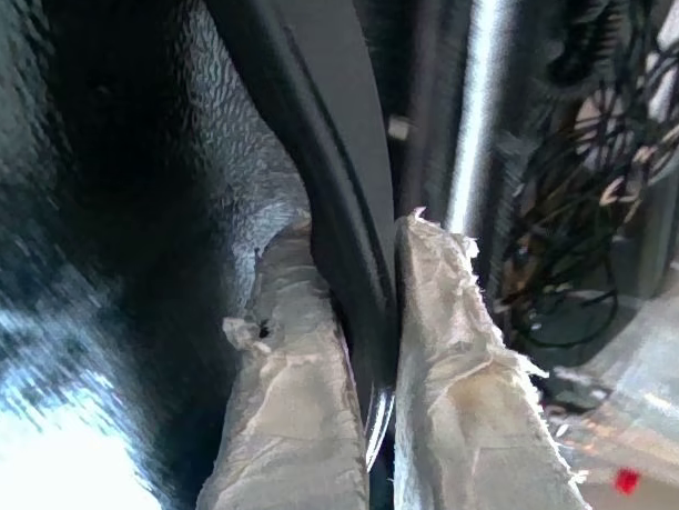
**whats closer to the camera the point at (600,215) or the point at (84,28)
1. the point at (84,28)
2. the point at (600,215)**
1.

**In three-dimensional space, how far apart are the point at (597,169) and the point at (600,215)?
1. 20 cm
2. 13 cm
3. 5 cm
4. 8 cm**
3.

**What's the length of the vector from the point at (84,28) to the point at (609,171)?
1. 67 cm
2. 34 cm**
1.

**i need the depth for the point at (597,169)
1. 78 cm
2. 23 cm
3. 43 cm
4. 13 cm**
1.

**i need the depth for the point at (609,171)
1. 39 cm
2. 79 cm
3. 19 cm**
2.

